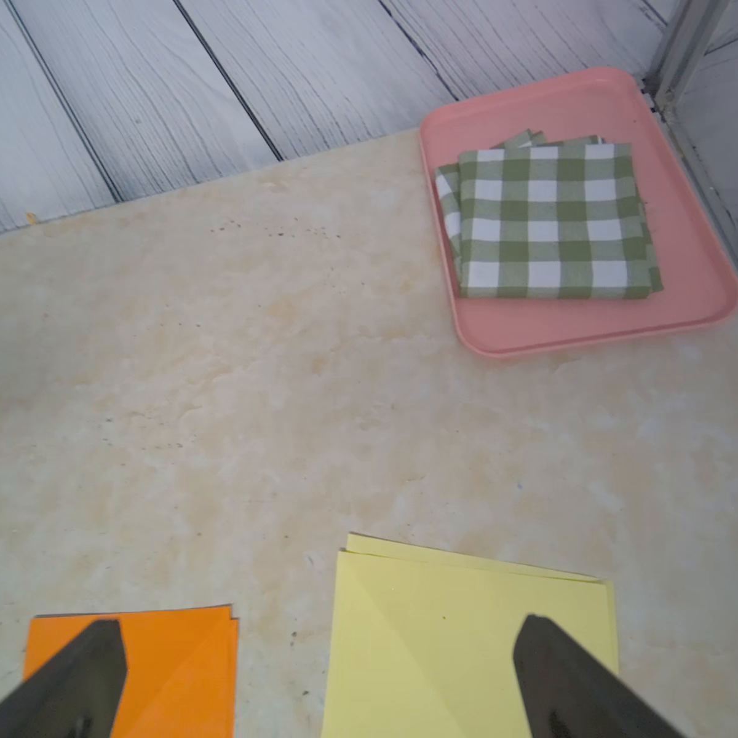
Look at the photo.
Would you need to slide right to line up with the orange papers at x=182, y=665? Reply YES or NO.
NO.

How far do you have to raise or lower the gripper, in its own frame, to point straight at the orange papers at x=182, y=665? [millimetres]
Move the gripper 241 millimetres down.

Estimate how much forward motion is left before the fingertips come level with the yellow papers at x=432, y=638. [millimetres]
The yellow papers at x=432, y=638 is 131 millimetres ahead.

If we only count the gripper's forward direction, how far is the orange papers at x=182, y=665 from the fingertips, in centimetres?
Roughly 13.9 centimetres ahead of the tips.

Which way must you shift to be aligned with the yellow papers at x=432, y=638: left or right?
Pretty sure it's right.

